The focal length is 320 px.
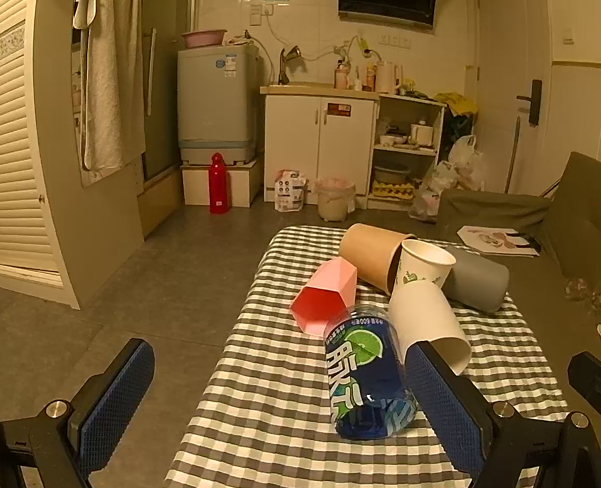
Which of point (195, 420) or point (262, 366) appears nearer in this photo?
point (195, 420)

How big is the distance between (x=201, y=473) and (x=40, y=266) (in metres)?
1.332

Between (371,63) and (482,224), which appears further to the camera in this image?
(371,63)

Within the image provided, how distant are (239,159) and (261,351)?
1.832 metres

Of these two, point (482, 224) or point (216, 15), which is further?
point (216, 15)

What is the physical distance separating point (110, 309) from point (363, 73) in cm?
216.3

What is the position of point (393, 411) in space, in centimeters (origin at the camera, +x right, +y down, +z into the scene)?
(7.0, 12.1, 20.2)

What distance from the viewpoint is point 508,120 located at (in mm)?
1542

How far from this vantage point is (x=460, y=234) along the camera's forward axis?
1116 mm

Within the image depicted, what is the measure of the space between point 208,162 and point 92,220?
1.019 m

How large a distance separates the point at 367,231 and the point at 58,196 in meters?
1.067

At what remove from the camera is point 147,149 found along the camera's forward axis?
63.26 inches

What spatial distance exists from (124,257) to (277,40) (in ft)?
6.132

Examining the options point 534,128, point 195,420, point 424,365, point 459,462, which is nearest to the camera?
point 459,462

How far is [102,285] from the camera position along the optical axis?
47.26 inches

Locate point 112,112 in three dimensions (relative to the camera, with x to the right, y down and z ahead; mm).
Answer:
(-746, -541, 1039)

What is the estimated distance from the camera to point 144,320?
1051 mm

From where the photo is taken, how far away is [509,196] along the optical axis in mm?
1164

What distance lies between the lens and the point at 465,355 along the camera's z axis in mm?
264

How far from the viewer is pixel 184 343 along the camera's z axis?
3.190ft

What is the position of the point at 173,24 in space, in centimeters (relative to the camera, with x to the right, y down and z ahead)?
(-80.1, -146.3, 159.6)

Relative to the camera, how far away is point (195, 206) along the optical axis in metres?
2.087

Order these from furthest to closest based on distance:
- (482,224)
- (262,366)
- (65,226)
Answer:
(482,224) → (65,226) → (262,366)
